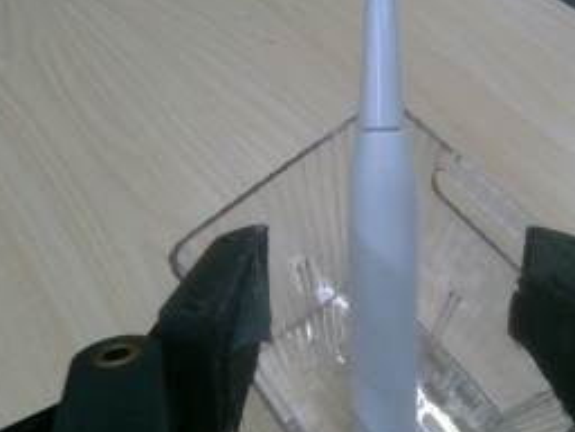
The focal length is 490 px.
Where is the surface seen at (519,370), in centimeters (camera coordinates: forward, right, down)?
(22.0, 11.1, 7.4)

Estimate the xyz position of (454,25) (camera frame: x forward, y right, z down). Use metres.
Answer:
(0.357, 0.126, -0.143)

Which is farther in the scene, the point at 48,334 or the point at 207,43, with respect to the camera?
the point at 207,43

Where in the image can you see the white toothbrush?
(378,284)

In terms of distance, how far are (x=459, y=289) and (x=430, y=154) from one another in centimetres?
6.1

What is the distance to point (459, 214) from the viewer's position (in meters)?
0.162

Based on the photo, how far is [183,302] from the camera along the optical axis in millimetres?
73

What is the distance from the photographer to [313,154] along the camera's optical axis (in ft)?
0.528

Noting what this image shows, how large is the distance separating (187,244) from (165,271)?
4.93 inches

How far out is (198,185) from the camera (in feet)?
0.990

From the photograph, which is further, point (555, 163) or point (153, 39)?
point (153, 39)

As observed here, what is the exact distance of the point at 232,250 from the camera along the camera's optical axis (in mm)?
89

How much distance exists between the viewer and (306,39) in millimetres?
363

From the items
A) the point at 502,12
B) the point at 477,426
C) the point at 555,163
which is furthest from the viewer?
the point at 502,12

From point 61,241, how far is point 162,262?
0.199 feet

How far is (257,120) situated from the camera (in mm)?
326

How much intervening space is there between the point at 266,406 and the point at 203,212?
0.160 meters

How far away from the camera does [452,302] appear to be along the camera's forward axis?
0.198 metres
